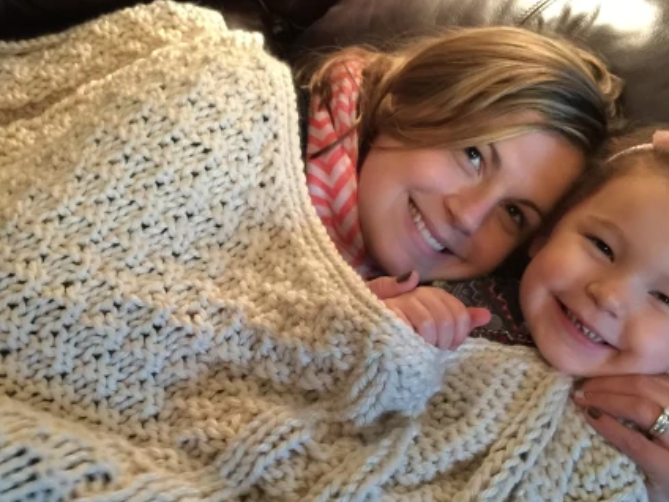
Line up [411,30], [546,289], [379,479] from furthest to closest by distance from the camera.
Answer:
[411,30] → [546,289] → [379,479]

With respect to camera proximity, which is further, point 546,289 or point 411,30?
point 411,30

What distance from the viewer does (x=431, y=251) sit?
3.55 ft

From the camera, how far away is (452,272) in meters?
1.11

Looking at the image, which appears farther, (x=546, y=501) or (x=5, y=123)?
(x=5, y=123)

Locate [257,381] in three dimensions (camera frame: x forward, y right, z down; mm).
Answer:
(890, -77, 131)

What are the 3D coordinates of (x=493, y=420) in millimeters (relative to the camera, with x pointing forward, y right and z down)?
(890, 155, 167)

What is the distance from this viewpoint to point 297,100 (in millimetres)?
1143

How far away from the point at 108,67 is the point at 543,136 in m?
0.52

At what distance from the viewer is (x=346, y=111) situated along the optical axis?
3.71ft

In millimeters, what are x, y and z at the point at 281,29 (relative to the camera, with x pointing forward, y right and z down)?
(1398, -83, -346)

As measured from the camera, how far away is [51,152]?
0.94 m

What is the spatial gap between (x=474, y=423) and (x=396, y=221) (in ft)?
0.93

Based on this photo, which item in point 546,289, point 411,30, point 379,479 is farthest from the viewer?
point 411,30

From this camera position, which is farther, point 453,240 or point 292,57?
point 292,57

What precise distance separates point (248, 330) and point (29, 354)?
216mm

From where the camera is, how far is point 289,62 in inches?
54.1

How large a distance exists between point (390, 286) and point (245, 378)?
205 mm

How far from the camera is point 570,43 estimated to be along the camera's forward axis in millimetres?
1182

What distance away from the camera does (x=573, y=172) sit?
111 centimetres

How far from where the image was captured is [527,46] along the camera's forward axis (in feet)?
3.64

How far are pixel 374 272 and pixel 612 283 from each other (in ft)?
0.96

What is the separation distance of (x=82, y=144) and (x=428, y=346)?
41cm
